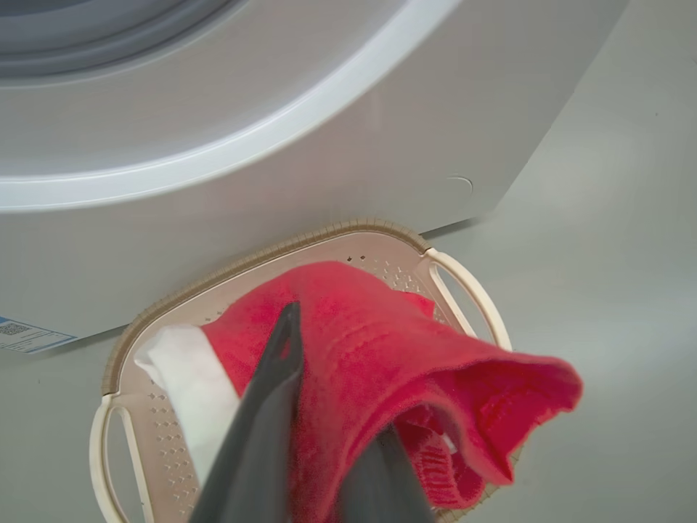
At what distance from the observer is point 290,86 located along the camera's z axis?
0.640 feet

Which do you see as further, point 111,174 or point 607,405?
point 607,405

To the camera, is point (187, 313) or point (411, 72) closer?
point (411, 72)

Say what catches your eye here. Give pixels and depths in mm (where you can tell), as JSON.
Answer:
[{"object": "red clothes", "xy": [377, 341]}, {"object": "blue label", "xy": [3, 333], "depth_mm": 304}, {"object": "cream basket", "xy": [261, 257], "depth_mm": 277}]

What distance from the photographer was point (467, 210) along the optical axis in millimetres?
394

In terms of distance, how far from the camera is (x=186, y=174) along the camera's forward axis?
207 mm

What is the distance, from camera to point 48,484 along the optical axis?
0.992ft

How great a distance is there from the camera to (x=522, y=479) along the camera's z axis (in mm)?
356

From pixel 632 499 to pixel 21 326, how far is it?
0.638 metres

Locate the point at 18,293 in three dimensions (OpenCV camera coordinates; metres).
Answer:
(-0.267, 0.025, 0.260)

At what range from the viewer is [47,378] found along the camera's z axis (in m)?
0.338

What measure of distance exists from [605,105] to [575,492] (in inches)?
23.06

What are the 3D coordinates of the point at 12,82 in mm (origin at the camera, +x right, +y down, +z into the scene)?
(-148, -80, 142)

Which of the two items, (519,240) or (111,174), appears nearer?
(111,174)

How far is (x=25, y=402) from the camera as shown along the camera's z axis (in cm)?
32.6

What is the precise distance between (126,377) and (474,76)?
0.306 metres

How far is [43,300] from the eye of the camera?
0.916 feet

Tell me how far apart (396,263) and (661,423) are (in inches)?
14.55
